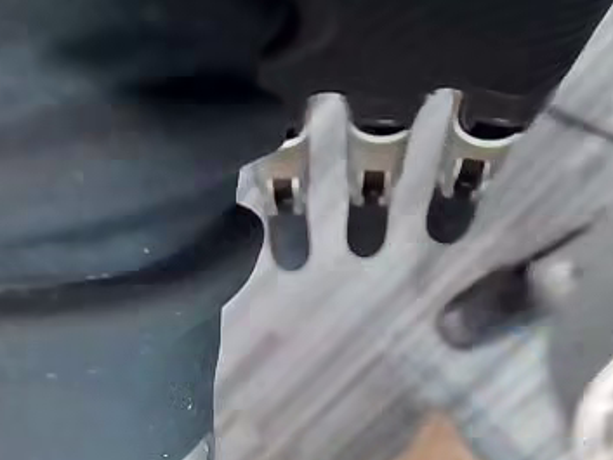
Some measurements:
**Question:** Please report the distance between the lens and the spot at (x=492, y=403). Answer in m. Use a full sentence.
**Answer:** The spot at (x=492, y=403) has a depth from the camera of 0.544 m.

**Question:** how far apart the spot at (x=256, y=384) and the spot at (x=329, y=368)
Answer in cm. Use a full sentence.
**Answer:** The vector from the spot at (x=256, y=384) to the spot at (x=329, y=368) has a length of 9.9 cm.

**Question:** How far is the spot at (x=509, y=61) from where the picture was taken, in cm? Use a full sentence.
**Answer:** The spot at (x=509, y=61) is at a depth of 7.9 cm.

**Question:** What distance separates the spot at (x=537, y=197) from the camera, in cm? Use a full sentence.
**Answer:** The range from the camera to the spot at (x=537, y=197) is 55.4 cm.

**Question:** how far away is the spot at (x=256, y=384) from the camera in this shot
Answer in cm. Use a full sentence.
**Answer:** The estimated depth of the spot at (x=256, y=384) from the camera is 64.1 cm.

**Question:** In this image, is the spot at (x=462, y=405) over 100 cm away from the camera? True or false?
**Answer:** false

